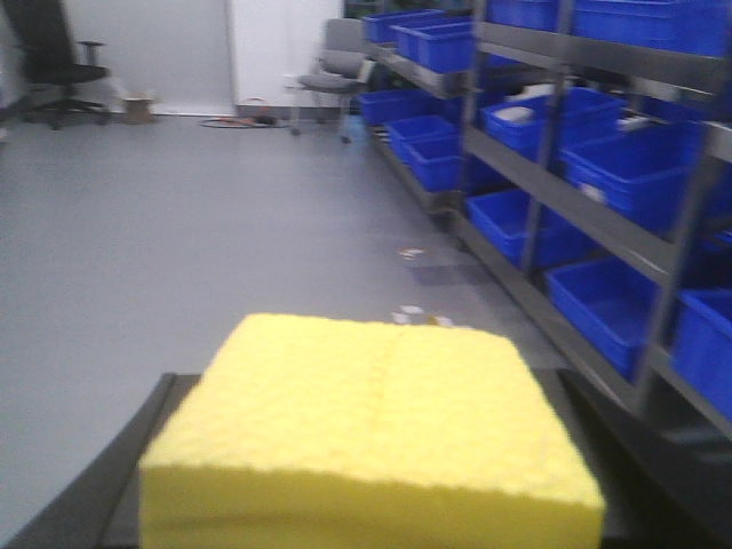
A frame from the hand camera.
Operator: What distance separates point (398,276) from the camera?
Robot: 2.229 metres.
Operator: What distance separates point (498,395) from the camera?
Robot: 0.089 metres.
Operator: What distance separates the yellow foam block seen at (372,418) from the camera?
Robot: 0.080 metres.
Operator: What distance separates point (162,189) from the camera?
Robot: 3.004 metres.
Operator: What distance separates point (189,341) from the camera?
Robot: 1.776 metres.
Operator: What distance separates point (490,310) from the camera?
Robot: 2.037 metres.
